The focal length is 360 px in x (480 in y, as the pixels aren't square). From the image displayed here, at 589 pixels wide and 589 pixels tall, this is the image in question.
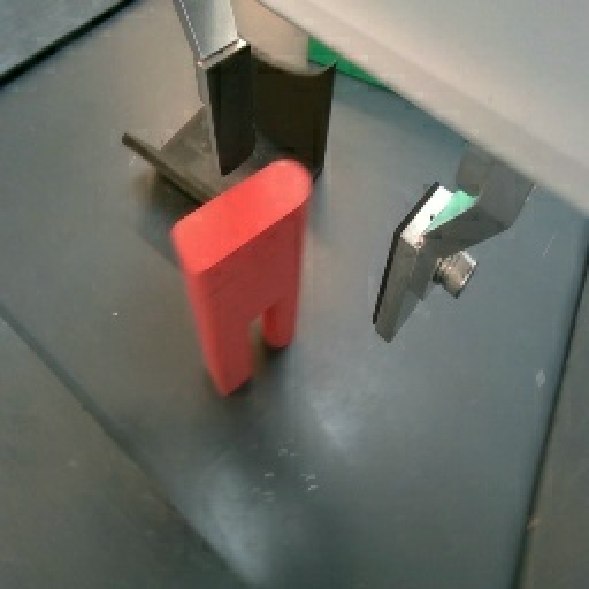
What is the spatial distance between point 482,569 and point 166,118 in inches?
13.73

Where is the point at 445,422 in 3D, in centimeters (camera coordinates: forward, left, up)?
(22.5, -9.9, -6.1)

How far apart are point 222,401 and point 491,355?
18.4cm

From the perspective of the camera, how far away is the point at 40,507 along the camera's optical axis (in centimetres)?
15.7

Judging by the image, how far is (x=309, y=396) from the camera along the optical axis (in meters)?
0.228

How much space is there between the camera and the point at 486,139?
0.067 meters

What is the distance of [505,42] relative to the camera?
6.0cm

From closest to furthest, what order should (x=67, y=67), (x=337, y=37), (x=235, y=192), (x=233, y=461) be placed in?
1. (x=337, y=37)
2. (x=235, y=192)
3. (x=233, y=461)
4. (x=67, y=67)

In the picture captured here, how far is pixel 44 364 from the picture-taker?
21.6 centimetres

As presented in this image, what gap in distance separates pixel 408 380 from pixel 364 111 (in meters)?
0.210

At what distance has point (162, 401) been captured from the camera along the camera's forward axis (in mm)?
223

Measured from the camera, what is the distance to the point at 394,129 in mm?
339

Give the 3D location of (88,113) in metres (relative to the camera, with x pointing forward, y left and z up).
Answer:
(0.330, 0.185, 0.126)

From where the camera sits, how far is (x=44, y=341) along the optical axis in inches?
9.27

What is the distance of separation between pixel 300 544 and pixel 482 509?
0.106m

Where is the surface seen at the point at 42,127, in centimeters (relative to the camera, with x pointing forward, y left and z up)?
(32.0, 22.0, 11.3)

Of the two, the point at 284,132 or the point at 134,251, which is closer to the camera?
the point at 134,251

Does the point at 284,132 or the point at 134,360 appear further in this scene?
the point at 284,132

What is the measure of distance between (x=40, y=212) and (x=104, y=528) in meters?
0.206

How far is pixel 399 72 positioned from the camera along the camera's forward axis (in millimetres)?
74

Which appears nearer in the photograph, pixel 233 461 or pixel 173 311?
pixel 233 461

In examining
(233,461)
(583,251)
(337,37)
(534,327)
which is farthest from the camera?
(583,251)

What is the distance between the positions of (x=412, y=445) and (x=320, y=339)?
7.6 cm
